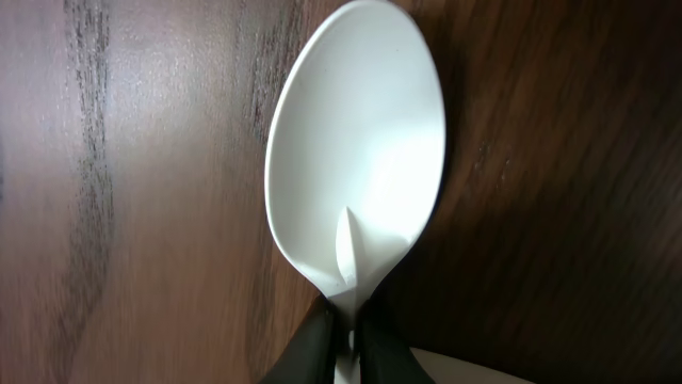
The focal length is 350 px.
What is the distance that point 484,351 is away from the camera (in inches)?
3.98

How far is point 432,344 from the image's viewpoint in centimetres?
10.0

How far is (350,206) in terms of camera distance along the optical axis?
8.0cm

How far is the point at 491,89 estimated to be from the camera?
0.076 metres

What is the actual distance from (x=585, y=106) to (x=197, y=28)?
3.40 inches

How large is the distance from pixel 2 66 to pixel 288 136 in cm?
6.3

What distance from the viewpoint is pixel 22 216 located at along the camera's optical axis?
0.086 m

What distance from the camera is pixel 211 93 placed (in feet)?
0.250

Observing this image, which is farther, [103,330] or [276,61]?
[103,330]

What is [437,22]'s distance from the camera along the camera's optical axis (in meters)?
0.071

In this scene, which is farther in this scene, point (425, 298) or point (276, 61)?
point (425, 298)

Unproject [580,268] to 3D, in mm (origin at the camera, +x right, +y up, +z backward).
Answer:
(63, -20, -92)

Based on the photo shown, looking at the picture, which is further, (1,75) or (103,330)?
(103,330)

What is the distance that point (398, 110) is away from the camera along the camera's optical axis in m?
0.074

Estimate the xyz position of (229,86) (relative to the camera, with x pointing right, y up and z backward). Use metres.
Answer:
(-0.025, 0.023, -0.076)

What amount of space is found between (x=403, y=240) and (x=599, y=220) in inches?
2.00

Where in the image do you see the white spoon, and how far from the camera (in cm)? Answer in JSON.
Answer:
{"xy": [357, 160], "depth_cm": 7.7}

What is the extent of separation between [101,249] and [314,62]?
0.073 meters
